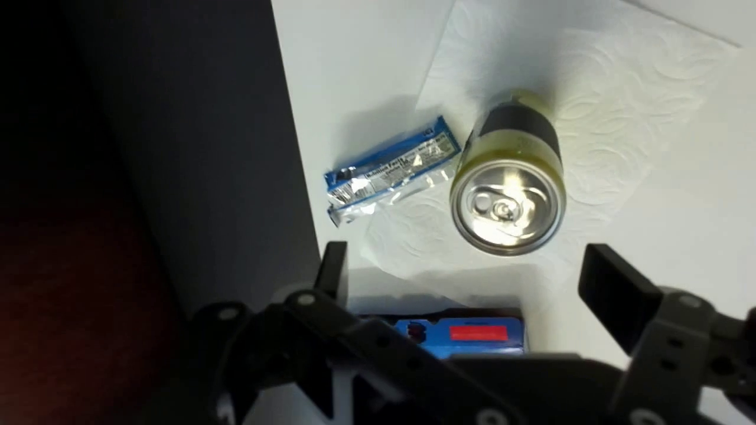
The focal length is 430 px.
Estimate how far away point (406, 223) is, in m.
0.402
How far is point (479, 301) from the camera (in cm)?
42.1
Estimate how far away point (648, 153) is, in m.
0.317
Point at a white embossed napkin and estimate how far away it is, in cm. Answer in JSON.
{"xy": [625, 112], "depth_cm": 30.8}
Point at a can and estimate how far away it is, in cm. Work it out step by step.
Position in the image: (514, 172)
Edges: (452, 181), (562, 167)
Size in pixels = sqrt((562 - 452)**2 + (181 - 167)**2) = 111 px
True size ~ 5.2 cm
Depth = focal length * true size / size in pixels = 430 * 5.2 / 111 = 20.1 cm
